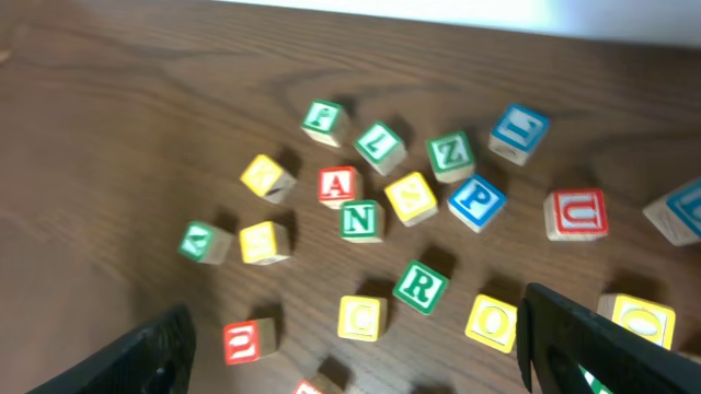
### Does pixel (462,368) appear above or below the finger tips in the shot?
Below.

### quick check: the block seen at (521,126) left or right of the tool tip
Right.

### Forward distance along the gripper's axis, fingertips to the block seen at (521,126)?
7.4 in.

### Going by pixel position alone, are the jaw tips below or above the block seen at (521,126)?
Below.

